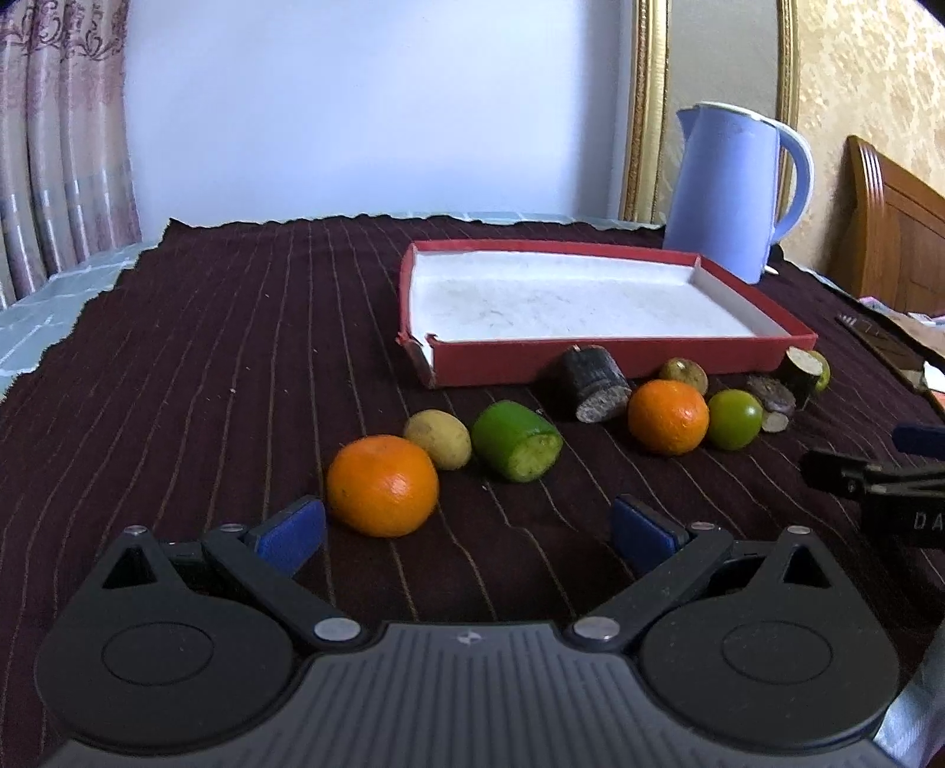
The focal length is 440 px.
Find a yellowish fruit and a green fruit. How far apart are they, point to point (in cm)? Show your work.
Yellowish fruit: pixel (437, 433), depth ≈ 18.7 cm
Green fruit: pixel (736, 412), depth ≈ 20.3 cm
Offset across the image ≈ 15.5 cm
Depth offset = 20.3 - 18.7 = 1.6 cm
Total distance = √(offset across the image² + depth offset²) = √(15.5² + 1.6²) = 15.6 cm
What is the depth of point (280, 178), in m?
0.858
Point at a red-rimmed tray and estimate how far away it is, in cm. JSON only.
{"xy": [487, 310], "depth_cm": 34.2}
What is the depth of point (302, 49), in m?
0.691
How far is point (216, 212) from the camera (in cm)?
88.8
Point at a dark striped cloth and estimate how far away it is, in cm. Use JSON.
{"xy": [201, 396], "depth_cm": 23.4}
